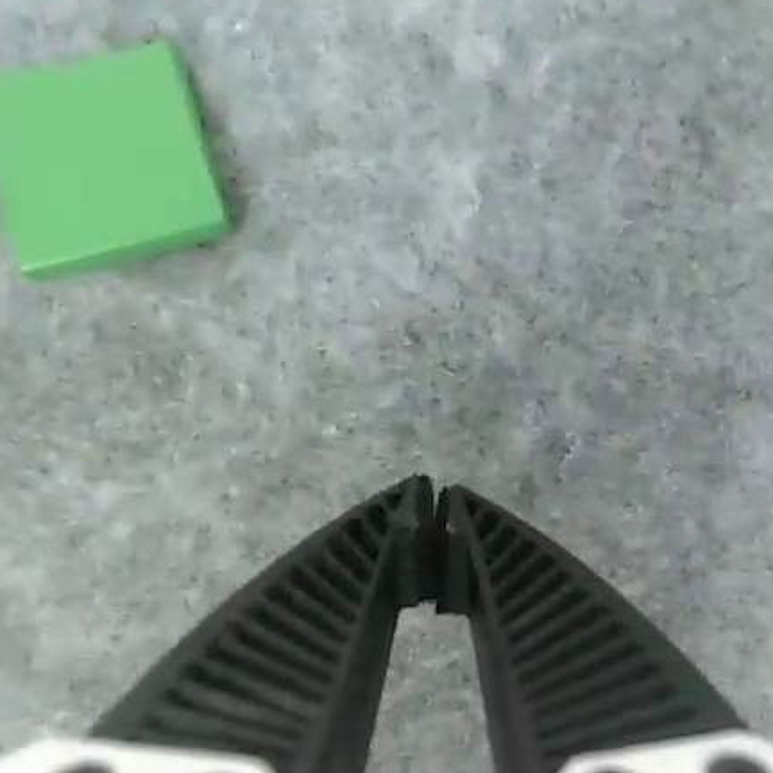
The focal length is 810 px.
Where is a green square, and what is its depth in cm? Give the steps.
Pixel: (99, 156)
Opposite edges: (76, 61), (122, 260)
Apparent size = √((122 − 76)² + (260 − 61)²) = 204 px
True size ≈ 3.6 cm
Depth = focal length × true size / apparent size = 810 × 3.6 / 204 = 14.3 cm
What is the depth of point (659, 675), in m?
0.088
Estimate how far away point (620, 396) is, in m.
0.154
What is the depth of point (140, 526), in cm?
14.3
